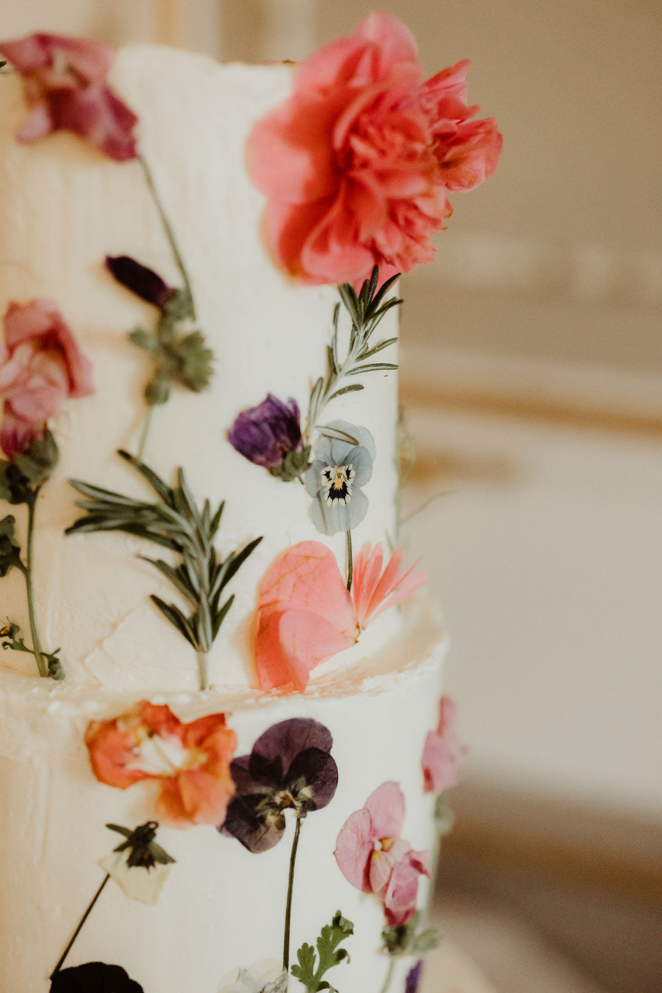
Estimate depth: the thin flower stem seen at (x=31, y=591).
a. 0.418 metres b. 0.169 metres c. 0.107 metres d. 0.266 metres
d
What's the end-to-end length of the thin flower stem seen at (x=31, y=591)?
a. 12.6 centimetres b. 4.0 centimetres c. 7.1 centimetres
b
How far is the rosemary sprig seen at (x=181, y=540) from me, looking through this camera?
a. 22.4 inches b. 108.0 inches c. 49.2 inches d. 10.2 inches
d
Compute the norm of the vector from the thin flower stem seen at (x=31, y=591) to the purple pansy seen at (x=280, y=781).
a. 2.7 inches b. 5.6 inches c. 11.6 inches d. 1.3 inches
a
